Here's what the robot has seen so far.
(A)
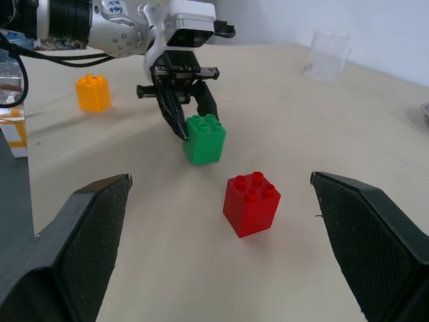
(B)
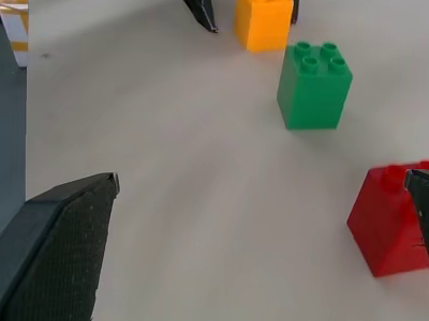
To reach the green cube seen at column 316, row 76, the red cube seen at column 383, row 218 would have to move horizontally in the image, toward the left.
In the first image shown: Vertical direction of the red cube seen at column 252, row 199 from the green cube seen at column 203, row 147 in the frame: down
